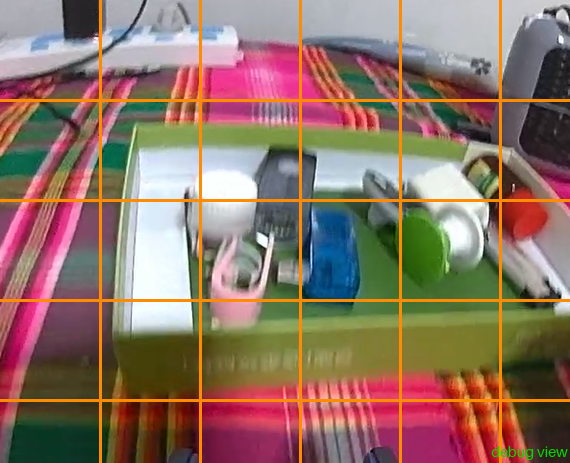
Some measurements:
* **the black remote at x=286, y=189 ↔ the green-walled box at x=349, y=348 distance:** 9.7 centimeters
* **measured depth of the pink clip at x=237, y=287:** 19.1 centimeters
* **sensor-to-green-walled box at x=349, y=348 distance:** 15.9 centimeters
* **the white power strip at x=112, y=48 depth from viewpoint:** 41.2 centimeters
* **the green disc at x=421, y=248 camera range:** 22.0 centimeters
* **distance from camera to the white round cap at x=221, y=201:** 19.3 centimeters
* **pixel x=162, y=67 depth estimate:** 43.1 centimeters
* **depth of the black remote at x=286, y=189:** 23.2 centimeters
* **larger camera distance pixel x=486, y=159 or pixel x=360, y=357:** pixel x=486, y=159
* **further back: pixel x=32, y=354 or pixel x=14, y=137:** pixel x=14, y=137
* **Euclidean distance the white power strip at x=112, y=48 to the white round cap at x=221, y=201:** 30.5 centimeters
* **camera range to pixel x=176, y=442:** 14.6 centimeters
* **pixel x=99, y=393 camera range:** 15.6 centimeters
